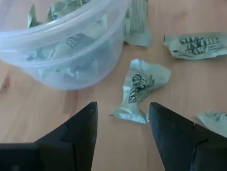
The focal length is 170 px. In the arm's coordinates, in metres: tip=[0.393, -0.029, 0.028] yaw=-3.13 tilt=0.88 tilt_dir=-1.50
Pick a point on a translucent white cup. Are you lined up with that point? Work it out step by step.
Translucent white cup: at (47, 38)
Spot straight below the gripper: (124, 116)
Gap right in the image: about -0.028 m
Gap up in the image: about 0.005 m
Image right, in the arm's axes = (cos(yaw), sin(yaw)) = (cos(-3.13), sin(-3.13)) = (-1.000, -0.012)
Image up, in the arm's axes = (-sin(yaw), cos(yaw)) = (0.012, -1.000)
Move = gap right * image right + gap up * image up = -0.028 * (-1.000, -0.012) + 0.005 * (0.012, -1.000) = (0.028, -0.005) m
Target = tip + move = (0.393, -0.029) + (0.028, -0.005) = (0.421, -0.034) m
Length of the move = sqrt(0.028^2 + (-0.005)^2) = 0.028 m
Lined up (within 0.02 m)? 0.028 >= 0.02, so no
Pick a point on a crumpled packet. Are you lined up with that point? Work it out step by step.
Crumpled packet: at (141, 86)
Spot straight below the gripper: (124, 116)
Gap right in the image: about 0.014 m
Gap up in the image: about 0.022 m
Image right, in the arm's axes = (cos(yaw), sin(yaw)) = (cos(-3.13), sin(-3.13)) = (-1.000, -0.012)
Image up, in the arm's axes = (-sin(yaw), cos(yaw)) = (0.012, -1.000)
Move = gap right * image right + gap up * image up = 0.014 * (-1.000, -0.012) + 0.022 * (0.012, -1.000) = (-0.014, -0.022) m
Target = tip + move = (0.393, -0.029) + (-0.014, -0.022) = (0.379, -0.051) m
Length of the move = sqrt((-0.014)^2 + (-0.022)^2) = 0.026 m
Lined up (within 0.02 m)? 0.026 >= 0.02, so no
